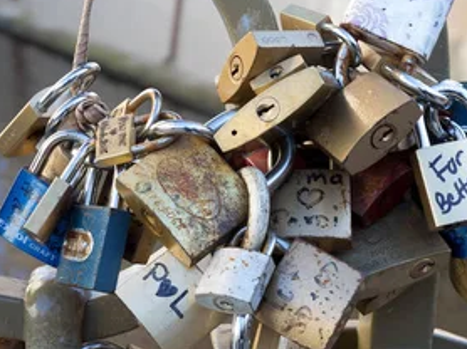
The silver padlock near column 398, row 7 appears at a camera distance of 0.736 m.
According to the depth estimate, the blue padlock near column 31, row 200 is 0.767 m from the camera.
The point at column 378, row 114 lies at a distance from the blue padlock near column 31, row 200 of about 0.173 m.
